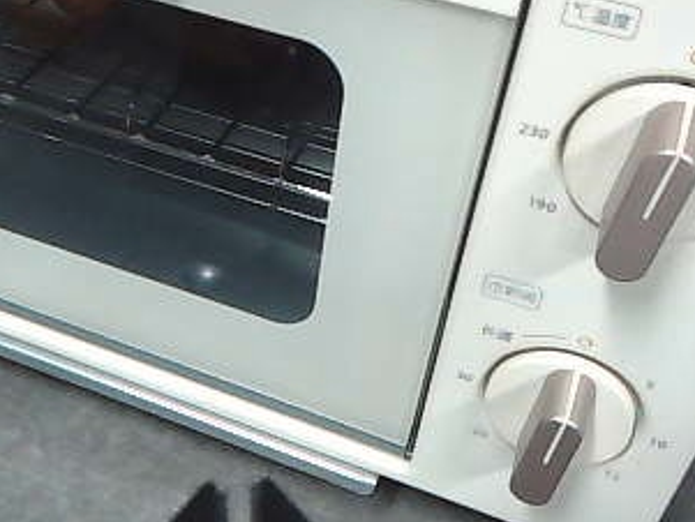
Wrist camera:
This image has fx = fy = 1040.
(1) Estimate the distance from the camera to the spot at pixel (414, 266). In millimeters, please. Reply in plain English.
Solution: The scene depth at the spot at pixel (414, 266) is 250 millimetres.
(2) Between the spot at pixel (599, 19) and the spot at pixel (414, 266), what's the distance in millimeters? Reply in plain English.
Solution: The distance from the spot at pixel (599, 19) to the spot at pixel (414, 266) is 77 millimetres.
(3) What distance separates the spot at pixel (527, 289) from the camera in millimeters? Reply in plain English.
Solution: The spot at pixel (527, 289) appears at a camera distance of 240 millimetres.
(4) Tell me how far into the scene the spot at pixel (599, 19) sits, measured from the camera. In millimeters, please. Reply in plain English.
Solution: From the lens, the spot at pixel (599, 19) is about 196 millimetres away.
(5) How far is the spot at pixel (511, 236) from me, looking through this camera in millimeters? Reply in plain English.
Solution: Looking through the camera, the spot at pixel (511, 236) is about 232 millimetres away.
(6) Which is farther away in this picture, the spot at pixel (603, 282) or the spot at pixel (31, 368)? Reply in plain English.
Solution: Between the spot at pixel (603, 282) and the spot at pixel (31, 368), the greater distance from the camera belongs to the spot at pixel (31, 368).
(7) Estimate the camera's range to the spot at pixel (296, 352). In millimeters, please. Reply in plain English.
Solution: The camera sees the spot at pixel (296, 352) at a depth of 285 millimetres.
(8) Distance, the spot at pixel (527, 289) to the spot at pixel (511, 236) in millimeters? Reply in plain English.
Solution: A string stretched from the spot at pixel (527, 289) to the spot at pixel (511, 236) would measure 15 millimetres.
